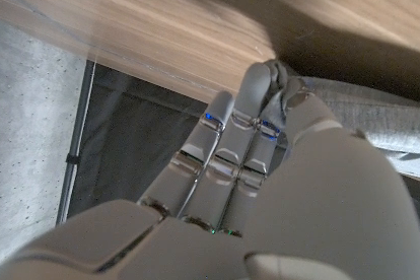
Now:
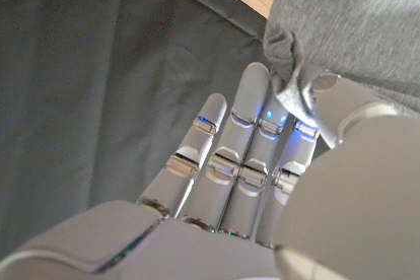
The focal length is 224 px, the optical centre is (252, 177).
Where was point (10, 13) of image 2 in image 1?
[154, 162]
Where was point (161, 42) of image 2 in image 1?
hidden
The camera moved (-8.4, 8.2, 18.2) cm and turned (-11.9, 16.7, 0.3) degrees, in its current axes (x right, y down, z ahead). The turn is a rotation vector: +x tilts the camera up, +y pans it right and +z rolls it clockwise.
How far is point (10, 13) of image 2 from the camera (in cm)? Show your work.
In image 1: (154, 162)
Lens distortion: small, but non-square pixels can throw off triangulation
Depth ≈ 38.0 cm
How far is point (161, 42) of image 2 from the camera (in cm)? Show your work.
In image 1: hidden, so can't triangulate
Depth ≈ 47.7 cm
